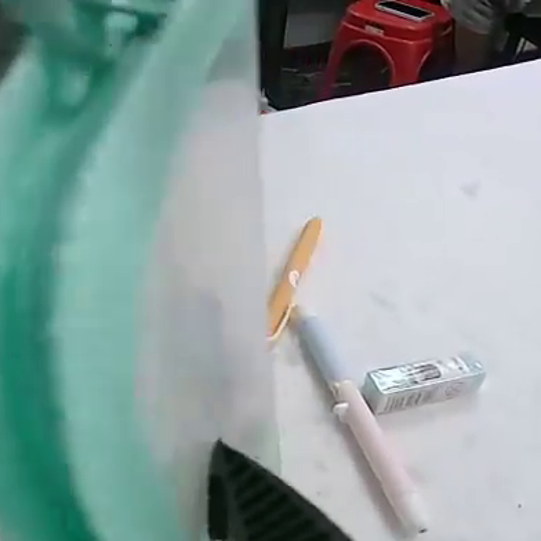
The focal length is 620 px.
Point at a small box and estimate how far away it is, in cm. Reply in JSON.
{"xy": [424, 382], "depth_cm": 30.5}
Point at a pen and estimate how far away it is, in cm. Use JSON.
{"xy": [345, 400], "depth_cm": 30.4}
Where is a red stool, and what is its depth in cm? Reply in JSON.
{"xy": [400, 33], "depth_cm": 176.9}
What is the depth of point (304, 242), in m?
0.396
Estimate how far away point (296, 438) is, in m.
0.296
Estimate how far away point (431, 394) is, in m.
0.310
